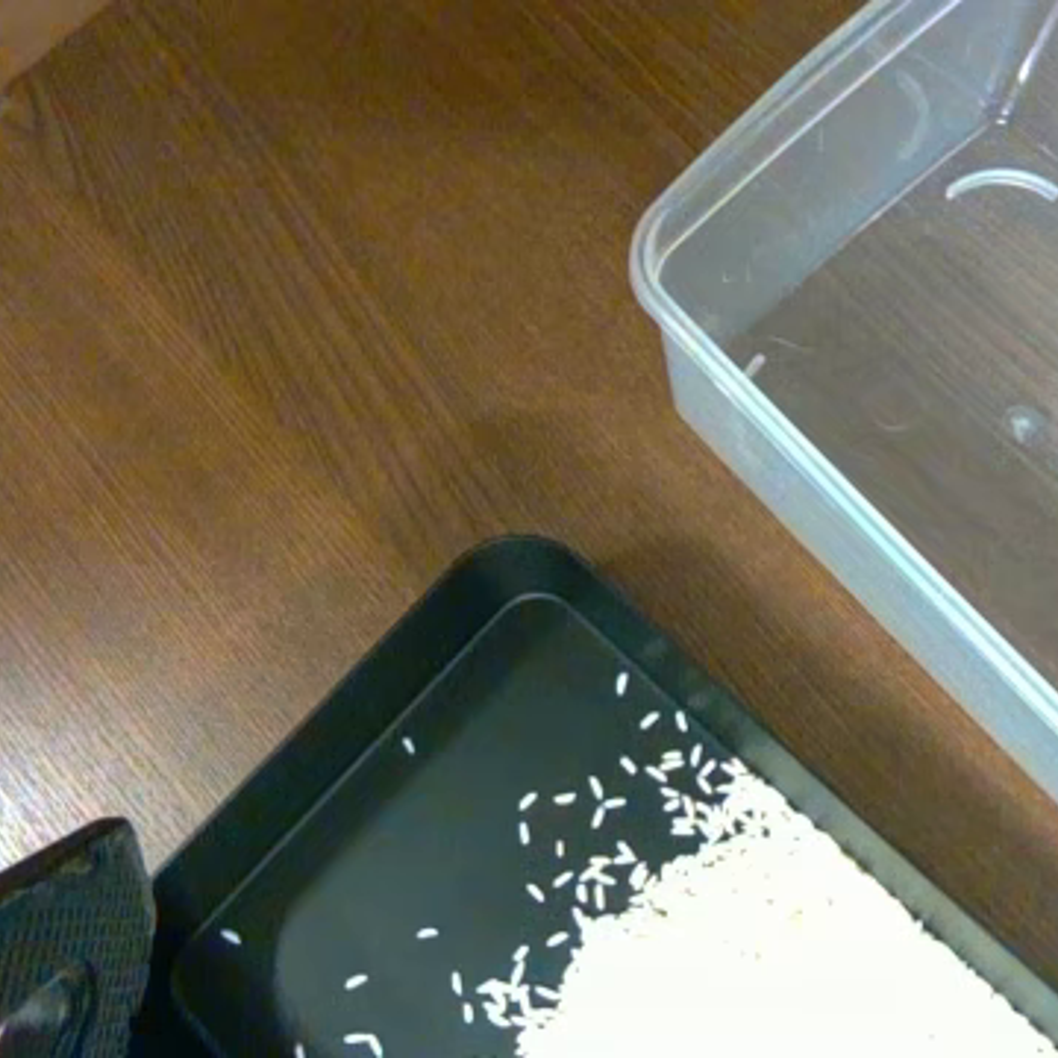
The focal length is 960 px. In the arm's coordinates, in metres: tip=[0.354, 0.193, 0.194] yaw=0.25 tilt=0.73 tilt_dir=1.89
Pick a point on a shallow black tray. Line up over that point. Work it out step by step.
Shallow black tray: at (357, 850)
Where the gripper would land: (651, 818)
Offset right in the picture ≈ -0.088 m
Offset up in the picture ≈ -0.010 m
Picture right, in the arm's axes = (cos(yaw), sin(yaw)) = (cos(0.25), sin(0.25)) = (0.969, 0.247)
Picture up, in the arm's axes = (-sin(yaw), cos(yaw)) = (-0.247, 0.969)
Move = offset right × picture right + offset up × picture up = -0.088 × (0.969, 0.247) + (-0.010) × (-0.247, 0.969) = (-0.083, -0.031) m
New position = tip + move = (0.354, 0.193) + (-0.083, -0.031) = (0.271, 0.162) m
Distance to move = √((-0.083)² + (-0.031)²) = 0.089 m
Lined up before the move (within 0.02 m)? 0.089 ≥ 0.02, so no
